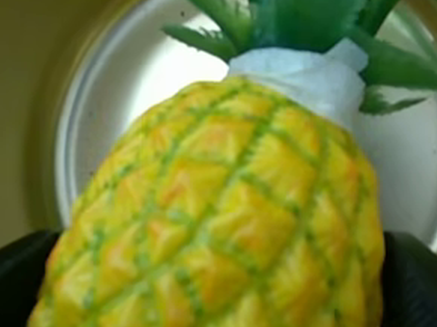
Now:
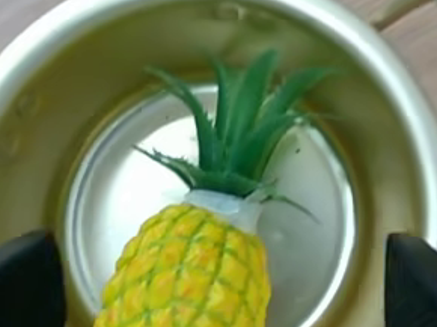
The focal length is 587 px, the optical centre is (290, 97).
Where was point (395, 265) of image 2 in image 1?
on the gripper
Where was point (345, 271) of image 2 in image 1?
out of view
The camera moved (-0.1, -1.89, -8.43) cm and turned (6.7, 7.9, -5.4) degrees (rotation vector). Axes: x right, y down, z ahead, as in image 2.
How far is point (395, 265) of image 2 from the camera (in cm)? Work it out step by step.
In image 1: it moves with the camera, so can't triangulate
Depth by eye ≈ 10.7 cm
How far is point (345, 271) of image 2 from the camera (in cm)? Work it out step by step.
In image 1: out of view, so can't triangulate
Depth by eye ≈ 24.8 cm
